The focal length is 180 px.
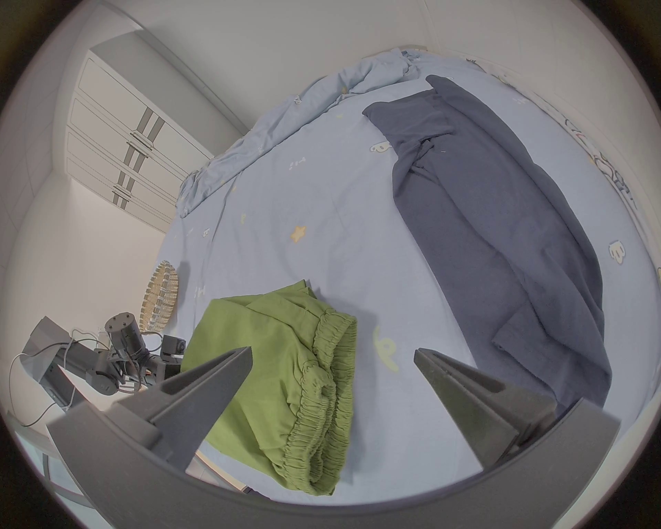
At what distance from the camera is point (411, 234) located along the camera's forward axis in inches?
8.44

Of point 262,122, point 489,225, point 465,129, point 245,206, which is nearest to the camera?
point 489,225

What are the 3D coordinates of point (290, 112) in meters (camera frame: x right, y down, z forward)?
(-0.148, -0.559, 0.524)

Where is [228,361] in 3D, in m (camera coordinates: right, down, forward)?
(-0.047, 0.045, 0.070)

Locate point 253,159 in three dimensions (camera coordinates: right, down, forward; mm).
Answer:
(-297, -407, 596)

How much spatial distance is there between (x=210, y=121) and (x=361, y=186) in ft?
5.17

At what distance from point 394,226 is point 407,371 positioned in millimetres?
178

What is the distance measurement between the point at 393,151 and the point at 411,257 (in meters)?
0.22

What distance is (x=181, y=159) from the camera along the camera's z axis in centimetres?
99.8

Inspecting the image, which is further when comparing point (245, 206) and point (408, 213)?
point (245, 206)

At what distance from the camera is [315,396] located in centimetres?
14.6

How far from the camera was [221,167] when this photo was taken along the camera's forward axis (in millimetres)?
683

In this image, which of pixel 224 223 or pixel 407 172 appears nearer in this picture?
pixel 407 172

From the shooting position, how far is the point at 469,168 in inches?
7.69

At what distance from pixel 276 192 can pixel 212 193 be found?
21.26 inches

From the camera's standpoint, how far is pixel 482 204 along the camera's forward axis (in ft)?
0.55

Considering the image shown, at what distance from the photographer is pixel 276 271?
30.0cm

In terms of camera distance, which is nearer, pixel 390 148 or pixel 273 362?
pixel 273 362

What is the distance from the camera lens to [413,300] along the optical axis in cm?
18.5

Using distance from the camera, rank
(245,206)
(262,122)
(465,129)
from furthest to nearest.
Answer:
(262,122), (245,206), (465,129)

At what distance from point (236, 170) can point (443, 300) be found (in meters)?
0.82

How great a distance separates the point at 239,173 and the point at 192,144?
829mm

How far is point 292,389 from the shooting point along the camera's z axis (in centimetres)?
15.9
